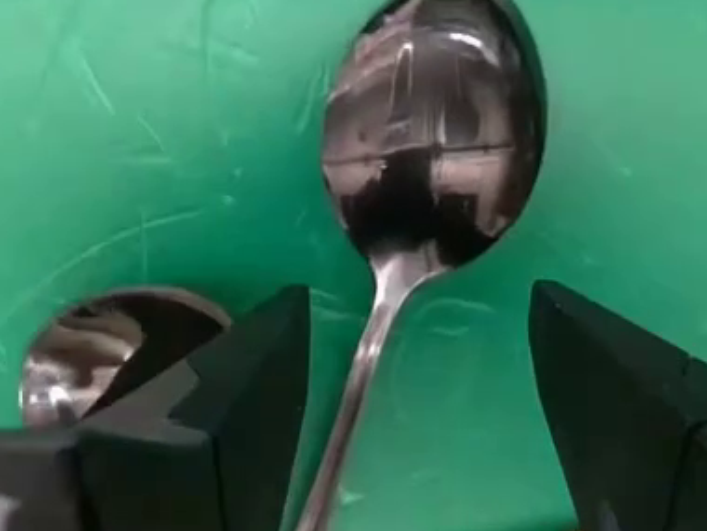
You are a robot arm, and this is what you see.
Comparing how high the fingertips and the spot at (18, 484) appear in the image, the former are higher.
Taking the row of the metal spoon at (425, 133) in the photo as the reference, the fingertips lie below it.
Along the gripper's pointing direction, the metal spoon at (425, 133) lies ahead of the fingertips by 0.8 cm.
